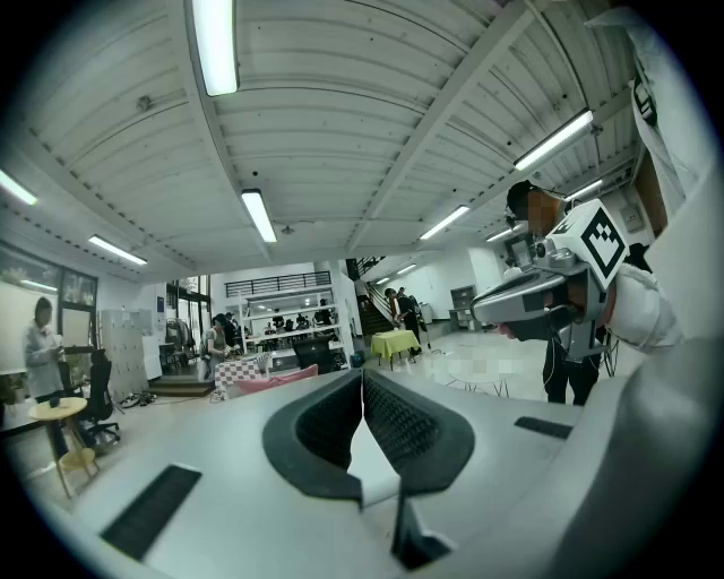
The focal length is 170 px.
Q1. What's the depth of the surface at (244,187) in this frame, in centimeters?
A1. 177.0 centimeters

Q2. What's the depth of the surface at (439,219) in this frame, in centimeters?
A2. 379.5 centimeters

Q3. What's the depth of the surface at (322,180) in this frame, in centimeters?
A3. 206.0 centimeters

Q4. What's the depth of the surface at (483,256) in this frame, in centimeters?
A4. 473.7 centimeters

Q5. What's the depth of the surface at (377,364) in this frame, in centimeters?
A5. 356.5 centimeters

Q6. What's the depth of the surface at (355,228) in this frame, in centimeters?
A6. 364.0 centimeters

